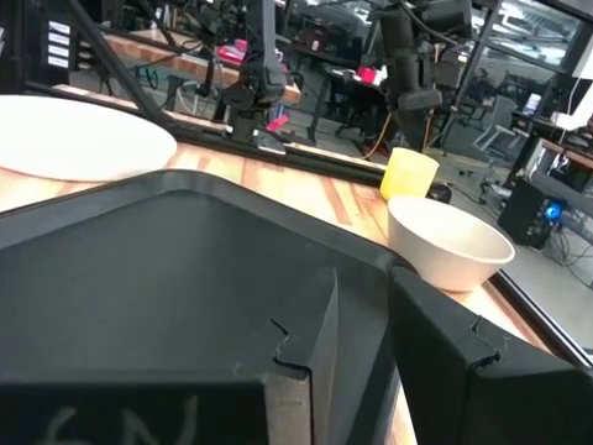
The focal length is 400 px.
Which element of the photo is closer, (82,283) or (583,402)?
(583,402)

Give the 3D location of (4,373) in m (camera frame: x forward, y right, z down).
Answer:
(0.249, -0.170, 0.089)

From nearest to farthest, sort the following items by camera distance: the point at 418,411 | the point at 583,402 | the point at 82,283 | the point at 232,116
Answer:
the point at 583,402
the point at 418,411
the point at 82,283
the point at 232,116

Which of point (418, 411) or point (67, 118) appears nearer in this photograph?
point (418, 411)

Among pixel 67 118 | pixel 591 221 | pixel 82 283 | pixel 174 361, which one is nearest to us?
pixel 174 361

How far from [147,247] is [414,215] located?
0.351 metres

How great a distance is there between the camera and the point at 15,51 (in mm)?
644

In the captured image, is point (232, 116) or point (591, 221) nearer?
point (232, 116)

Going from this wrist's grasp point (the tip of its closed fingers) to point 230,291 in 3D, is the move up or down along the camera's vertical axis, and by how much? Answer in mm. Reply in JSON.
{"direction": "down", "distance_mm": 44}

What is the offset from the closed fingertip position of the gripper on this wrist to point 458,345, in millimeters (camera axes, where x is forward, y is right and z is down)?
(-44, 7, 2)

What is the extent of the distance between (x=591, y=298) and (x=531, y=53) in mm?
3054

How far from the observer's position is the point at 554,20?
423.1 cm

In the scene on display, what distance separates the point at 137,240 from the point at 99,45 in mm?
436

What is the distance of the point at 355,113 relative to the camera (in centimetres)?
436.0

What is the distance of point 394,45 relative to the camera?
1.899 feet

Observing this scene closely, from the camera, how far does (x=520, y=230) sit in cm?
331.7

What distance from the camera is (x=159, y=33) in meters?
1.581

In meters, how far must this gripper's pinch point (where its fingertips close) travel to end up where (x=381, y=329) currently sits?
0.284

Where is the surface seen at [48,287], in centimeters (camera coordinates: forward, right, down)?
(32.1, -18.7, 4.9)

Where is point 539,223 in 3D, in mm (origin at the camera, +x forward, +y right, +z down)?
(3216, 2061, 4)

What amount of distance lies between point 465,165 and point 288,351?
498.5 centimetres

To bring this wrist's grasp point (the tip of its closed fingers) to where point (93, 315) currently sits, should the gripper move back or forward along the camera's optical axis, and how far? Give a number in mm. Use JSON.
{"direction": "forward", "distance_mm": 198}

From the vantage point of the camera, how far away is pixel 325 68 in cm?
400.0

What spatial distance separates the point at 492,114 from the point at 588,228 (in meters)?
1.609

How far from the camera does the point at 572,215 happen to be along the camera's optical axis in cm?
328.2

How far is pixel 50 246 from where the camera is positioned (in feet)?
1.203

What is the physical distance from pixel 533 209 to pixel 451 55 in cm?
318.5
